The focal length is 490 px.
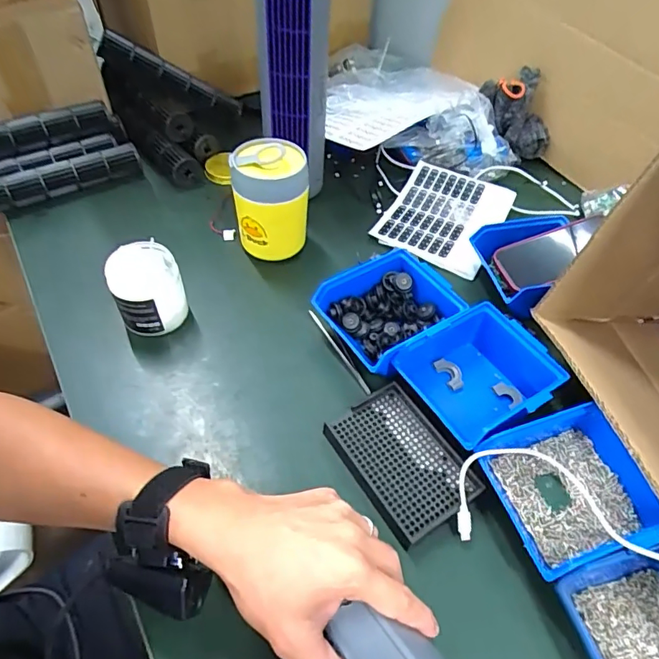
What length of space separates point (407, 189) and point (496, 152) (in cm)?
15.7

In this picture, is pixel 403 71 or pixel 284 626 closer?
pixel 284 626

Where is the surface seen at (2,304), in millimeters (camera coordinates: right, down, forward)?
(-724, -55, 1079)

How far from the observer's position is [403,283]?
0.580m

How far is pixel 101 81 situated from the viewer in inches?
30.84

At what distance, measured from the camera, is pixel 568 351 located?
0.474 meters

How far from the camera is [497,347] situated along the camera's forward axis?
1.911 ft

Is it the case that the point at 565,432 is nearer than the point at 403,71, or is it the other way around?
the point at 565,432

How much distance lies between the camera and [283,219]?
1.940 feet

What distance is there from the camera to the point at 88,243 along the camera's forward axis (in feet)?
2.220

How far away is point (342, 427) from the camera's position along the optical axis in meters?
0.486

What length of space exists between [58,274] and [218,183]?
0.273m

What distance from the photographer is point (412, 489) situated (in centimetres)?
45.5

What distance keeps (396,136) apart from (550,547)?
594mm

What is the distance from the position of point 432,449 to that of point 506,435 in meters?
0.074

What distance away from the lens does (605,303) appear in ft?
1.752

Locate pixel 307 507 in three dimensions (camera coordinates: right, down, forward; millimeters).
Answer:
(-15, 125, 343)

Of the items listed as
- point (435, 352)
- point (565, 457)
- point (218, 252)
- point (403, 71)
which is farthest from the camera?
point (403, 71)

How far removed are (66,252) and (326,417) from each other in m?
0.440

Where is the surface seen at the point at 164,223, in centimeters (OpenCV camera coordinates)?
(-23.9, -15.4, 70.3)

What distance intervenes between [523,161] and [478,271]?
0.290 m

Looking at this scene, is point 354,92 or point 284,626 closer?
point 284,626

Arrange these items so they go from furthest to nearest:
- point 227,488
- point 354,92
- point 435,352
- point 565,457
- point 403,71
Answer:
point 403,71 → point 354,92 → point 435,352 → point 565,457 → point 227,488
